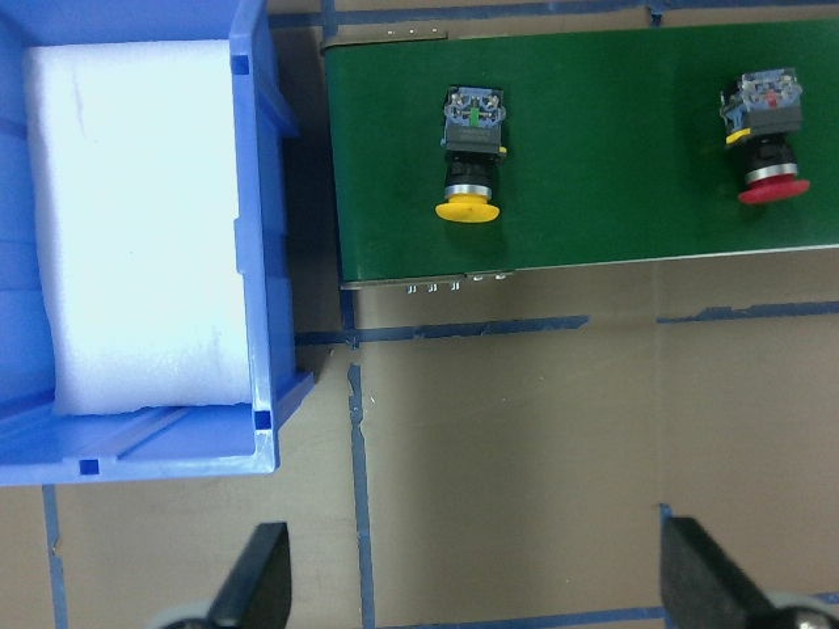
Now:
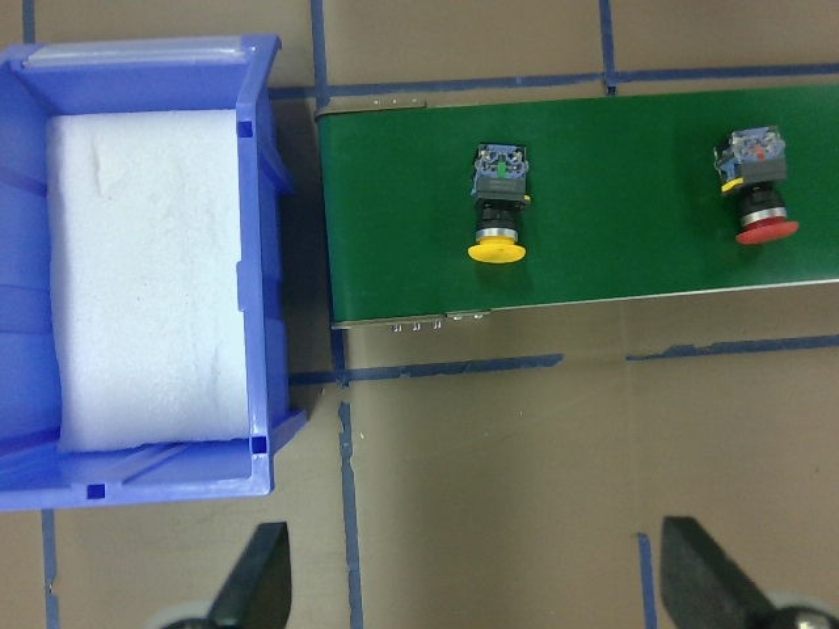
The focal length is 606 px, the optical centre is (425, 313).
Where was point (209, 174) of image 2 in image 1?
[203, 115]
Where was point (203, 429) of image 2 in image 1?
[205, 393]
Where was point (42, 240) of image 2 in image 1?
[24, 188]
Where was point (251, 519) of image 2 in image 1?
[257, 485]
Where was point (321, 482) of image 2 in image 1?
[330, 447]
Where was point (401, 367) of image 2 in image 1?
[415, 328]
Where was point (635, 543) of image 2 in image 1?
[656, 513]
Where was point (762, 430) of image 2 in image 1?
[798, 398]
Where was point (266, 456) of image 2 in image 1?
[271, 432]
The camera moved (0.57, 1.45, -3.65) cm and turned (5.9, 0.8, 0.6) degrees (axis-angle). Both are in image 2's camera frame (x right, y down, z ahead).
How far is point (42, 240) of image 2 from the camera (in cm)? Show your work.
Same point in image 1: (24, 188)
Lens distortion: small
Corrected for the turn = (24, 188) rotated by (-5.9, -0.8, -0.6) degrees = (17, 255)
Disparity in x = 17 - 42 = -25 px
Pixels from centre = 17 - 425 = -408 px
Depth = (focal length * move right - pixels from centre * move ahead) / disparity = (606 * 0.57 - (-408) * (-3.65)) / (-25) = (345.42 - 1489.2) / (-25) = -1143.78 / (-25) = 45.8 cm
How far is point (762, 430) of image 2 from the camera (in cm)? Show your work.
Same point in image 1: (798, 398)
Lens distortion: small
Corrected for the turn = (798, 398) rotated by (-5.9, -0.8, -0.6) degrees = (795, 458)
Disparity in x = 795 - 762 = 33 px
Pixels from centre = 795 - 425 = 370 px
Depth = (focal length * move right - pixels from centre * move ahead) / disparity = (606 * 0.57 - 370 * (-3.65)) / 33 = (345.42 - (-1350.5)) / 33 = 1695.92 / 33 = 51.4 cm
